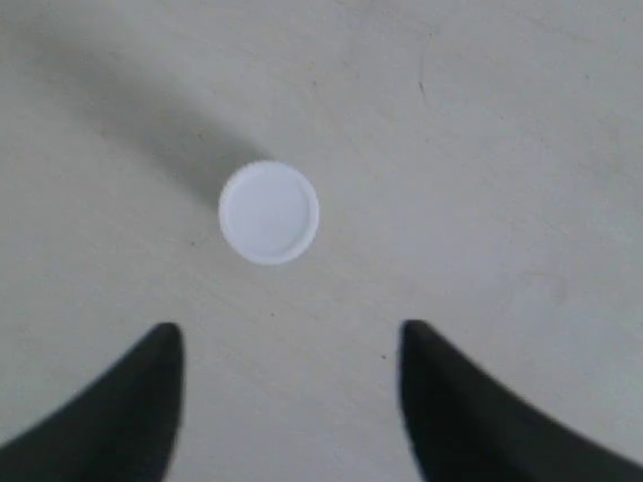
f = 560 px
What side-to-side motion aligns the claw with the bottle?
0.8 cm to the left
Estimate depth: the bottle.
19.8 cm
